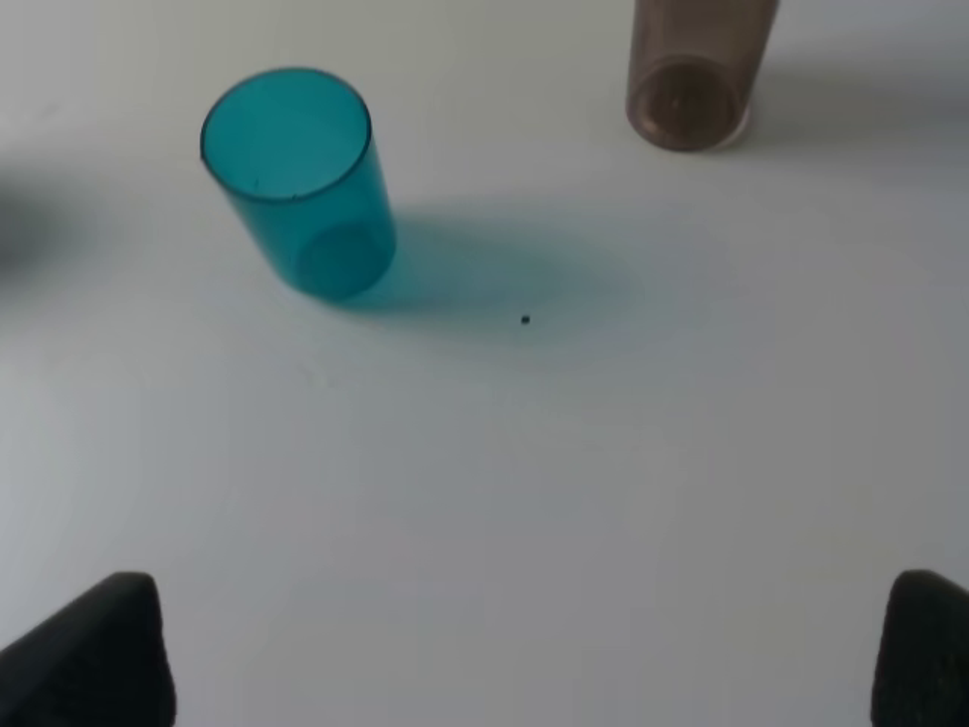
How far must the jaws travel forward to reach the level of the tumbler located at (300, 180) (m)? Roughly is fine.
0.37 m
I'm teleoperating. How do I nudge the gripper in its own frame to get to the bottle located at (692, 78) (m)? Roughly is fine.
0.11 m right; 0.03 m up; 0.36 m forward
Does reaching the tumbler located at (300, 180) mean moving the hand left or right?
left
